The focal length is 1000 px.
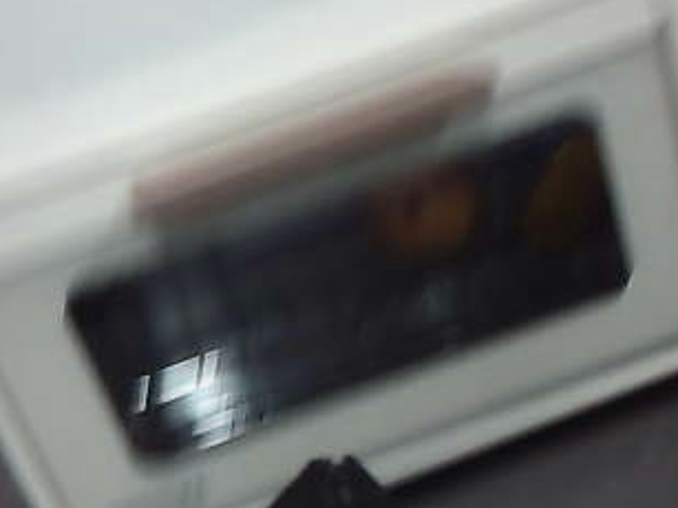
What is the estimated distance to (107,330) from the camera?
386 millimetres

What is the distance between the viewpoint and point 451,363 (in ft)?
1.391

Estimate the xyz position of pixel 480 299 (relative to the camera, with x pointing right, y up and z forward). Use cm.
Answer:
(5.9, -1.9, 41.8)

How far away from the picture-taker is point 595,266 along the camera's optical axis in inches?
16.60

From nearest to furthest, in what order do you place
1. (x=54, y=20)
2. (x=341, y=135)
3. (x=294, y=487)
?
(x=294, y=487) → (x=341, y=135) → (x=54, y=20)

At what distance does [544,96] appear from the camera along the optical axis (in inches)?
15.27

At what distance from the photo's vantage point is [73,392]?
387 mm

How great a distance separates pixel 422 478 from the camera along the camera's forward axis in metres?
0.464

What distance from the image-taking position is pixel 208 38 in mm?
757

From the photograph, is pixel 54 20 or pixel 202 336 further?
pixel 54 20

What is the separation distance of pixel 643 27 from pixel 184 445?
24.4 centimetres

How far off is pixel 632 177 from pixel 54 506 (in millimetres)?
268

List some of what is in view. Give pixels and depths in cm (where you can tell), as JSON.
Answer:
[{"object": "blurred oven", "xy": [341, 67], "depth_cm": 36.3}, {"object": "potato", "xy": [427, 213]}]

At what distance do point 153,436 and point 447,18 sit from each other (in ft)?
0.660

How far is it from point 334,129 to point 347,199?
3.6cm

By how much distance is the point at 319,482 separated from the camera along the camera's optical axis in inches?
4.74

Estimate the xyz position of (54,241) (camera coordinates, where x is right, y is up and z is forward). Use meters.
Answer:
(-0.104, 0.004, 0.365)

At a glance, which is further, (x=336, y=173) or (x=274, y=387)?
(x=274, y=387)
